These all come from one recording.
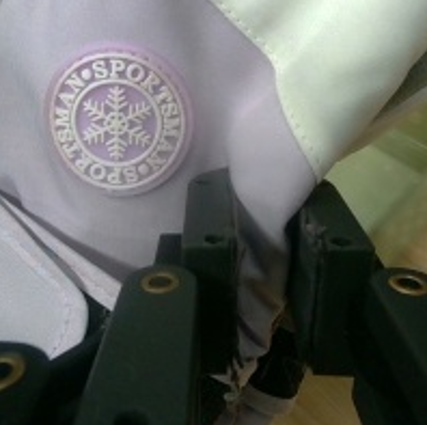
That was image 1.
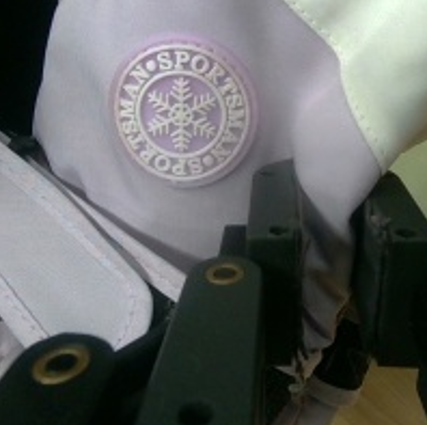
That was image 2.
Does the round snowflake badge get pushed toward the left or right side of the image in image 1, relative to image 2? left
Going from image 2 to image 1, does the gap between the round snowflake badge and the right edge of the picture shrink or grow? grow
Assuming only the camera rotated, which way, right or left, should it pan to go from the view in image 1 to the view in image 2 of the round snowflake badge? left
